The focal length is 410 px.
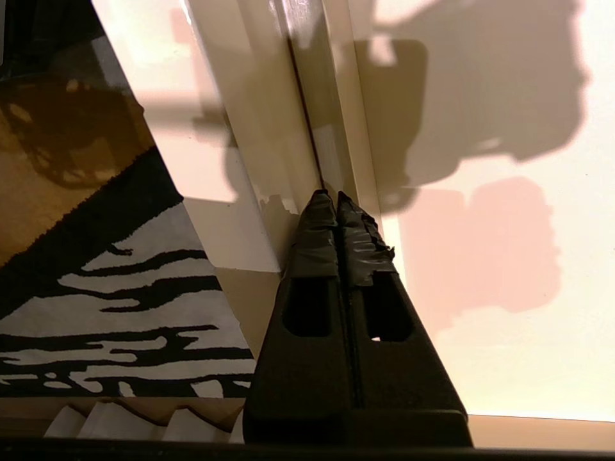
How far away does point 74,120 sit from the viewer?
558mm

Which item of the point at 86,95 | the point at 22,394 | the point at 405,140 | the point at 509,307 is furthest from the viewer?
the point at 22,394

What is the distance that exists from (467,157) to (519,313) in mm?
108

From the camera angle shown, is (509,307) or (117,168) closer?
(509,307)

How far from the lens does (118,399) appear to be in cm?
100.4

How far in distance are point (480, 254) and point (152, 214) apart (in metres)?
0.52

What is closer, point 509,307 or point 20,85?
point 509,307

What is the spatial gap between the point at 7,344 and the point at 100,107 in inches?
28.21

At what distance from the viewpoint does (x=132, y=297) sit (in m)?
0.76

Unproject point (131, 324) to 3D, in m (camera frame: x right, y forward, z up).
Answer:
(-0.351, 0.809, -0.187)

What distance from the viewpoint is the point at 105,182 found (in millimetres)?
613

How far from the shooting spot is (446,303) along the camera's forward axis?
0.841 feet

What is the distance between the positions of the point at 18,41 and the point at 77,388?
974 mm

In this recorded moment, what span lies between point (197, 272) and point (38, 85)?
0.35 metres

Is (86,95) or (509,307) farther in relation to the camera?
(86,95)

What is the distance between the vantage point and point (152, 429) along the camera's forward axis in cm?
104.9

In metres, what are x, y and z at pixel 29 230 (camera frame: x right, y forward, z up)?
(-0.482, 0.697, 0.001)

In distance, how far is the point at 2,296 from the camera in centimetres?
82.3

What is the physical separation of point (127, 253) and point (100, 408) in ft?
1.90

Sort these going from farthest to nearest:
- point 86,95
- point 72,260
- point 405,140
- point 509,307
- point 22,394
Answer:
point 22,394 > point 72,260 > point 86,95 > point 509,307 > point 405,140

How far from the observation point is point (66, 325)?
0.85 m

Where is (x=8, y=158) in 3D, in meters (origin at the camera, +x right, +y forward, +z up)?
(-0.456, 0.611, 0.110)

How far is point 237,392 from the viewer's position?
0.89 metres
